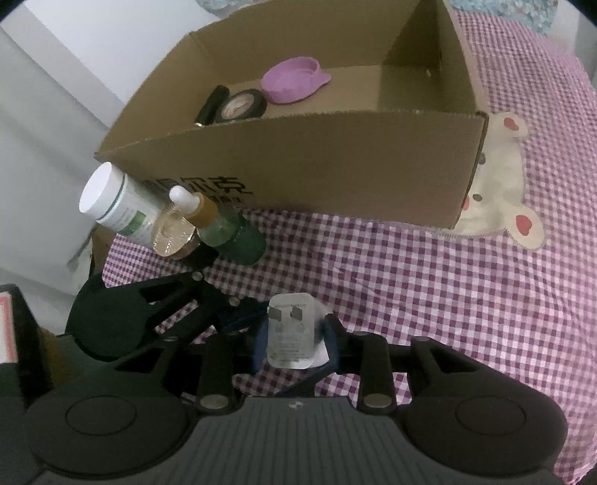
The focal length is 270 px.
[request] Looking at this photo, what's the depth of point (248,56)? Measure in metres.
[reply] Around 0.281 m.
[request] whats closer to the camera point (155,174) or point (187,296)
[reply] Point (187,296).
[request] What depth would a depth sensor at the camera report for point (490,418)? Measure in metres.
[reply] Around 0.043 m.
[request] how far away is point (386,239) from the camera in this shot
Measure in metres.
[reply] Around 0.189 m.
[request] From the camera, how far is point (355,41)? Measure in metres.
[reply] Around 0.228 m.
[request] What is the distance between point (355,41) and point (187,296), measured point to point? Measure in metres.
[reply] Around 0.290 m.
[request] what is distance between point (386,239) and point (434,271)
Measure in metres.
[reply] Around 0.041 m.
